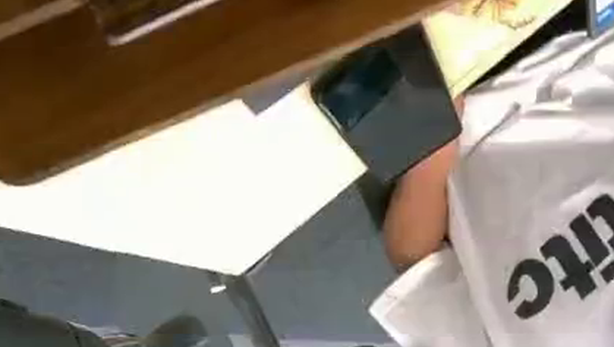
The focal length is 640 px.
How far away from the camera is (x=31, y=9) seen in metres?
0.138

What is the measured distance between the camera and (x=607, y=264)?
64.0 centimetres

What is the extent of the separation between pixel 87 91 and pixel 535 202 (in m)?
0.616

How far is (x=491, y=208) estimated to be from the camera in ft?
2.381

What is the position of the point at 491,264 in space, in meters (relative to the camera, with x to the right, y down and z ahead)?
(0.206, 0.103, 0.716)

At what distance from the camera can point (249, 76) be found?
160 millimetres

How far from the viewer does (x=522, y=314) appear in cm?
68.5

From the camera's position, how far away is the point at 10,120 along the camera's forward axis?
0.514 feet

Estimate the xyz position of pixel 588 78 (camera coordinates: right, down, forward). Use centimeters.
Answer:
(31.4, -10.6, 72.7)

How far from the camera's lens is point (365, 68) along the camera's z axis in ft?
1.270

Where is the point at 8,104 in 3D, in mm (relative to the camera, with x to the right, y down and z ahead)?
(-76, -18, 159)

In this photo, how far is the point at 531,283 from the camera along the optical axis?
0.682 m

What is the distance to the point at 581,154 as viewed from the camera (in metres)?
0.693

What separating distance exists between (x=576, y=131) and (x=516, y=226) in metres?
0.124
